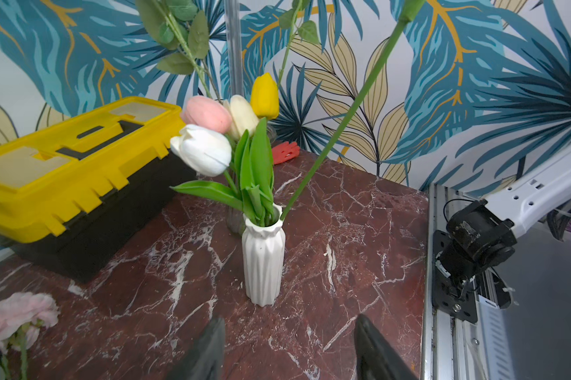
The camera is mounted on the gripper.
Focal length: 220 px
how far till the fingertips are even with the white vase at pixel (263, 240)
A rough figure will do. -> 17 centimetres.
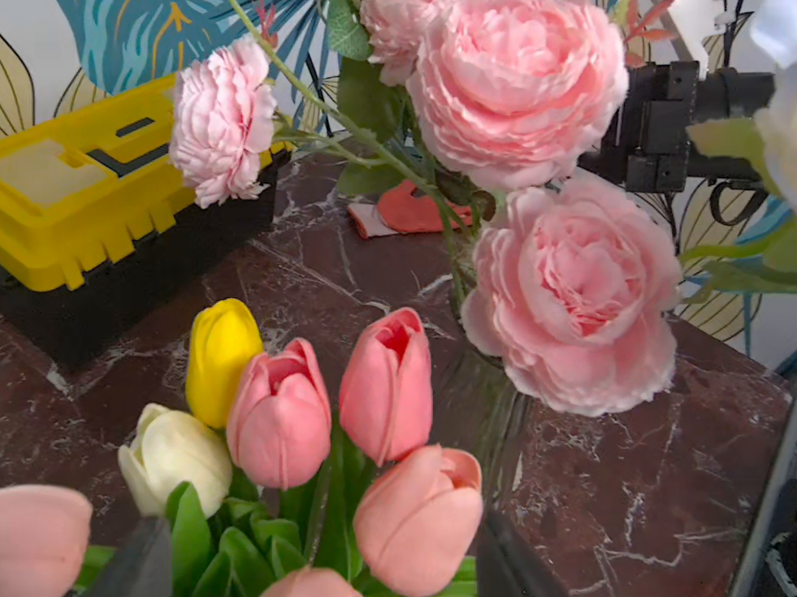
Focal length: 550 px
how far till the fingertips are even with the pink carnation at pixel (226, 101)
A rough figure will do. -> 18 centimetres.
